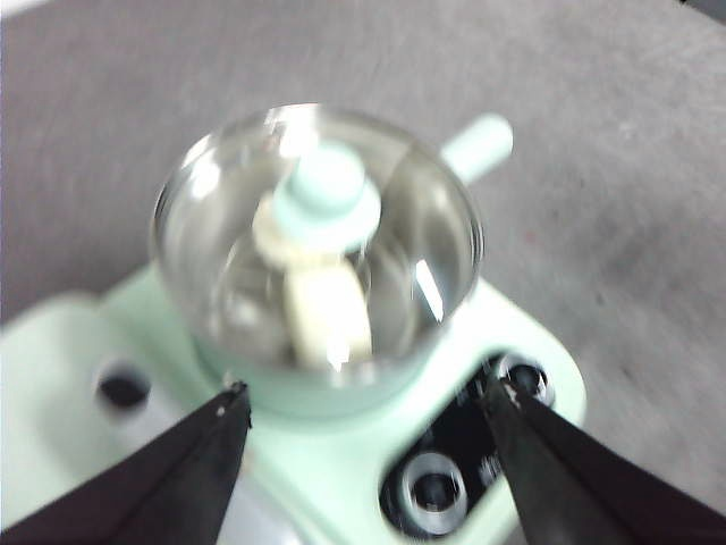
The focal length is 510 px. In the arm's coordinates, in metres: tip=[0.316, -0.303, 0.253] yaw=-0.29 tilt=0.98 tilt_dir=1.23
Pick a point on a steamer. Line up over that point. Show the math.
Steamer: pixel (342, 397)
Where the gripper would land: (349, 511)
Error right in the picture ≈ -0.006 m
Error up in the picture ≈ 0.036 m
Picture right, in the arm's axes = (cos(yaw), sin(yaw)) = (cos(-0.29), sin(-0.29)) = (0.958, -0.286)
Picture up, in the arm's axes = (-sin(yaw), cos(yaw)) = (0.286, 0.958)
Move = error right × picture right + error up × picture up = -0.006 × (0.958, -0.286) + 0.036 × (0.286, 0.958) = (0.005, 0.036) m
Goal = tip + move = (0.316, -0.303) + (0.005, 0.036) = (0.321, -0.267) m
Length of the move = √(0.005² + 0.036²) = 0.036 m
Lined up to begin with (within 0.02 m)? 0.036 ≥ 0.02, so no
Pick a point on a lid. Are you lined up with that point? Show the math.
Lid: pixel (330, 312)
Where the gripper would land: (349, 511)
Error right in the picture ≈ -0.013 m
Error up in the picture ≈ 0.076 m
Picture right, in the arm's axes = (cos(yaw), sin(yaw)) = (cos(-0.29), sin(-0.29)) = (0.958, -0.286)
Picture up, in the arm's axes = (-sin(yaw), cos(yaw)) = (0.286, 0.958)
Move = error right × picture right + error up × picture up = -0.013 × (0.958, -0.286) + 0.076 × (0.286, 0.958) = (0.009, 0.077) m
Goal = tip + move = (0.316, -0.303) + (0.009, 0.077) = (0.325, -0.226) m
Length of the move = √(0.009² + 0.077²) = 0.078 m
Lined up (within 0.02 m)? 0.078 ≥ 0.02, so no
